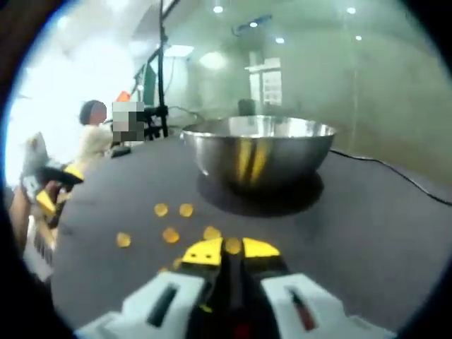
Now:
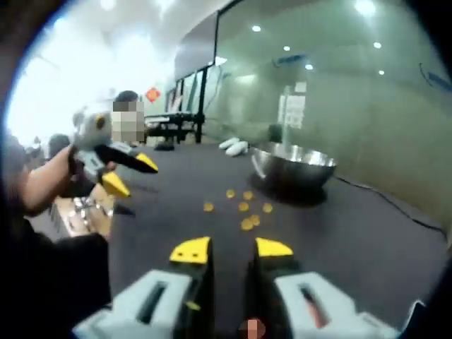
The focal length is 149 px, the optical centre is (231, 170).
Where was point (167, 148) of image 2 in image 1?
[124, 152]
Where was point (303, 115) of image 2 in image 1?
[276, 82]
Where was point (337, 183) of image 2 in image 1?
[333, 160]
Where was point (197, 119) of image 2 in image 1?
[159, 111]
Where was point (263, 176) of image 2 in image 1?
[208, 173]
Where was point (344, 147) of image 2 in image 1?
[334, 113]
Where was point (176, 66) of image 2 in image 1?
[134, 62]
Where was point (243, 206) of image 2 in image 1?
[173, 232]
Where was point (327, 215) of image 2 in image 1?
[329, 222]
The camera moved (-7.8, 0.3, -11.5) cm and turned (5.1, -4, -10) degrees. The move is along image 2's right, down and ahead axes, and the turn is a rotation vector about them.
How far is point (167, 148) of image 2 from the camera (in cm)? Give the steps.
In image 1: (124, 152)
Lens distortion: too large to triangulate
Estimated depth ≈ 59.5 cm
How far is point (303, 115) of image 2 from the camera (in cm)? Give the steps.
In image 1: (276, 82)
Lens distortion: too large to triangulate
Estimated depth ≈ 61.5 cm
